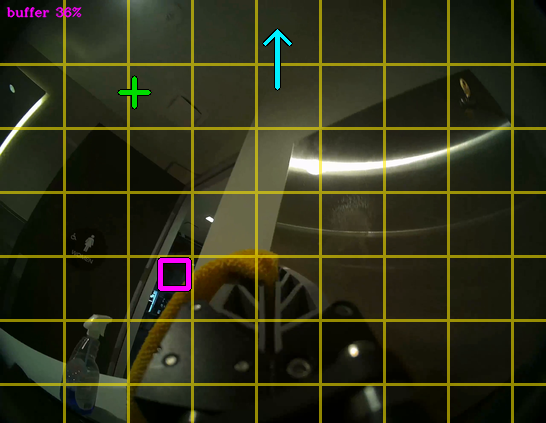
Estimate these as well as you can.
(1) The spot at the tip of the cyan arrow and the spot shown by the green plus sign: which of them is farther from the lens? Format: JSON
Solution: {"estimate": "spot shown by the green plus sign"}
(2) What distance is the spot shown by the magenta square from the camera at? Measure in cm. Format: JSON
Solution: {"estimate_cm": 420.2}
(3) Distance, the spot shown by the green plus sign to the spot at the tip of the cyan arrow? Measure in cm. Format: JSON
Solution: {"estimate_cm": 125.2}
